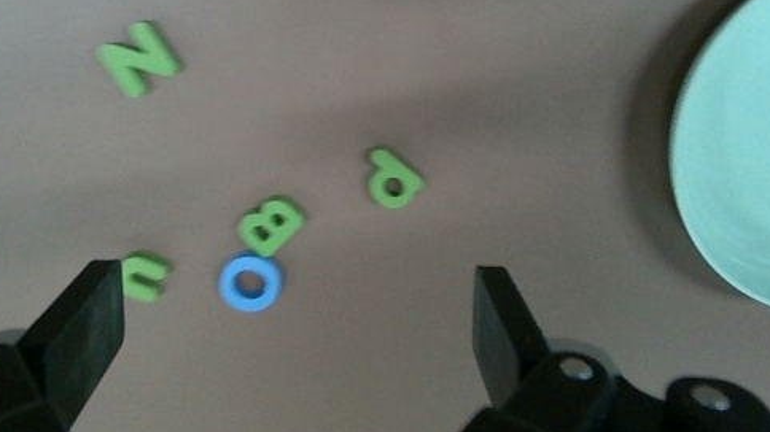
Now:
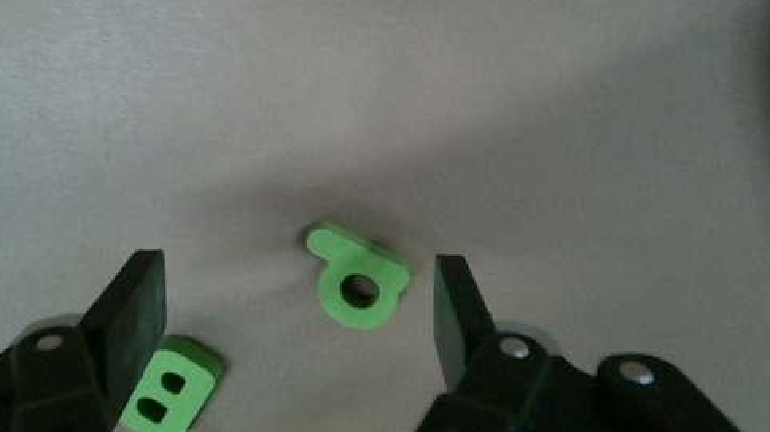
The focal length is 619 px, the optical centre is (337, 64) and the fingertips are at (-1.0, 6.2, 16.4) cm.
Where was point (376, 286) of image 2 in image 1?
[404, 185]
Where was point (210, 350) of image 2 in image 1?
[299, 206]
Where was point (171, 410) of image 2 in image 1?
[273, 234]
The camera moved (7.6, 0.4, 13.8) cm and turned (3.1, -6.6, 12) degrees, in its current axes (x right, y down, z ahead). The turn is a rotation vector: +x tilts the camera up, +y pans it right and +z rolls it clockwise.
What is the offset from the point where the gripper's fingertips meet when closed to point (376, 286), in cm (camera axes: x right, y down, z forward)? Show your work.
Same point in image 1: (404, 185)
Lens distortion: small
Corrected for the turn = (404, 185) rotated by (-3.1, 6.6, -12) degrees = (506, 198)
Shift in x = 506 - 376 = 130 px
Pixels from centre = 506 - 337 = 169 px
Depth = (focal length · move right - pixels from centre · move ahead) / shift = (619 · 7.6 - 169 · 13.8) / 130 = (4704.4 - 2332.2) / 130 = 2372.2 / 130 = 18.2 cm
Right of the camera = (x - centre x) · depth / focal length = (376 - 337) · 18.2 / 619 = 1.1 cm
Down from the camera = (y - centre y) · depth / focal length = (286 - 64) · 18.2 / 619 = 6.5 cm
From the fingertips = (right, down, depth) - fingertips = (1.1, 6.5, 18.2) - (-1.0, 6.2, 16.4) = (2.1, 0.3, 1.8) cm
Between the fingers? no
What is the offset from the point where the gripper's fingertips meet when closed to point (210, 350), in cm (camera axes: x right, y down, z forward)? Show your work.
Same point in image 1: (299, 206)
Lens distortion: small
Corrected for the turn = (299, 206) rotated by (-3.1, 6.6, -12) degrees = (404, 239)
Shift in x = 404 - 210 = 194 px
Pixels from centre = 404 - 337 = 67 px
Depth = (focal length · move right - pixels from centre · move ahead) / shift = (619 · 7.6 - 67 · 13.8) / 194 = (4704.4 - 924.6) / 194 = 3779.8 / 194 = 19.5 cm
Right of the camera = (x - centre x) · depth / focal length = (210 - 337) · 19.5 / 619 = -4.0 cm
Down from the camera = (y - centre y) · depth / focal length = (350 - 64) · 19.5 / 619 = 9.0 cm
From the fingertips = (right, down, depth) - fingertips = (-4.0, 9.0, 19.5) - (-1.0, 6.2, 16.4) = (-3.0, 2.8, 3.1) cm
Between the fingers? no
